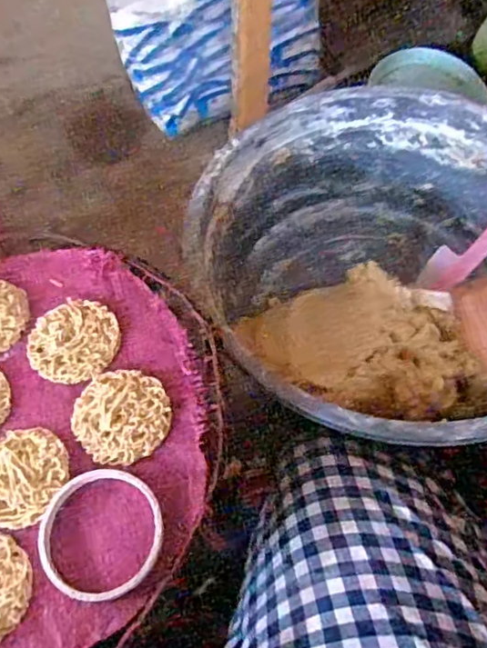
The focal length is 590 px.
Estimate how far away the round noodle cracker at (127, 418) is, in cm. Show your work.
Opposite edges: (70, 418), (172, 418)
Actual size ≈ 8.1 cm
Apparent size = 172 - 70 = 102 px
Depth = focal length * actual size / apparent size = 590 * 8.1 / 102 = 46.9 cm
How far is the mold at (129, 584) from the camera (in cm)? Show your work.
Opposite edges: (100, 469), (100, 603)
Actual size ≈ 9.7 cm
Apparent size = 603 - 469 = 134 px
Depth = focal length * actual size / apparent size = 590 * 9.7 / 134 = 42.7 cm
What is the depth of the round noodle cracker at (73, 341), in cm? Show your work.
Opposite edges: (26, 343), (120, 342)
Actual size ≈ 8.0 cm
Apparent size = sqrt((120 - 26)^2 + (343 - 342)^2) = 94 px
Depth = focal length * actual size / apparent size = 590 * 8.0 / 94 = 50.2 cm
